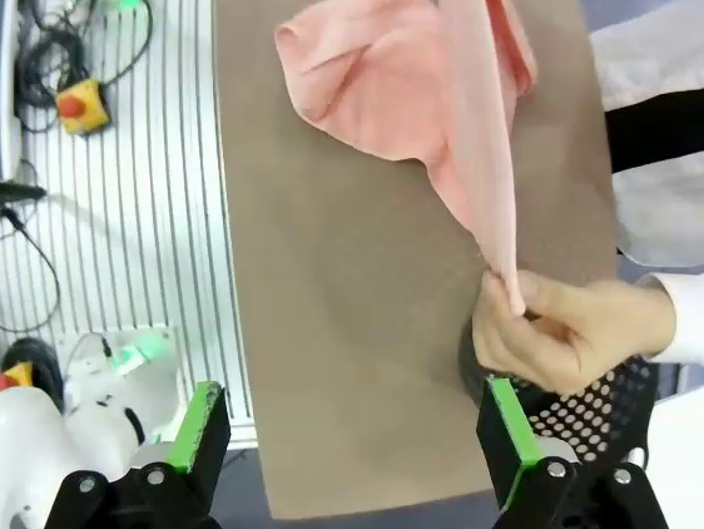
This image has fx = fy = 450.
Of the two, the surface at 325,261 and the surface at 664,293, which one is farther back?
The surface at 325,261
From this vantage point, how far off is the surface at 62,270?
27.4 in
Estimate the camera's range to the surface at 168,413.
27.5 in
How far away does the surface at 330,502 sit from the point where this was shot?
25.1 in
Depth estimate for the surface at 699,236, please.
20.2 in
Distance of the surface at 127,420 from camera < 30 in?
Yes
How far is it from the surface at 168,413 over to the surface at 127,420?
6.4 in
I want to know how far the surface at 330,502 is from the surface at 62,270.
24.0 in
